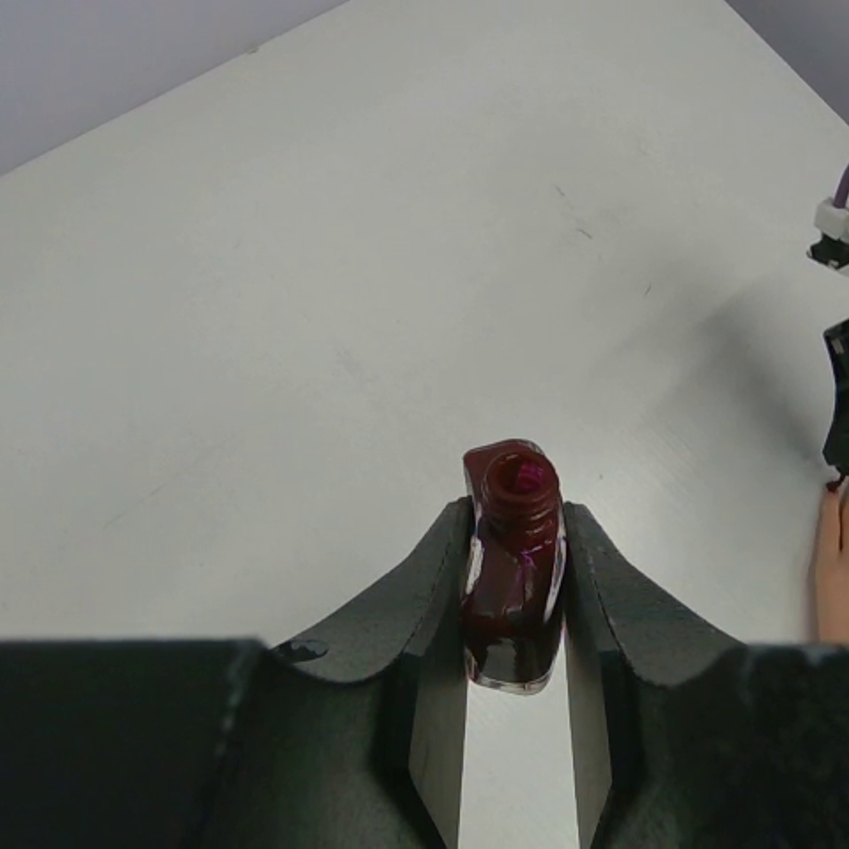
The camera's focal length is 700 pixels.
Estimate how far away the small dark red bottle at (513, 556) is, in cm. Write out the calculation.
Actual size ≈ 4.4 cm
Edge pixels: (512, 690), (515, 441)
Size in pixels = √((515 - 512)² + (690 - 441)²) = 249 px
Distance = focal length × actual size / size in pixels = 700 × 4.4 / 249 = 12.4 cm
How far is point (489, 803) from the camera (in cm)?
43.3
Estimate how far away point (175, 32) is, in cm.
48.7
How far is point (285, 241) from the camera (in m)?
0.508
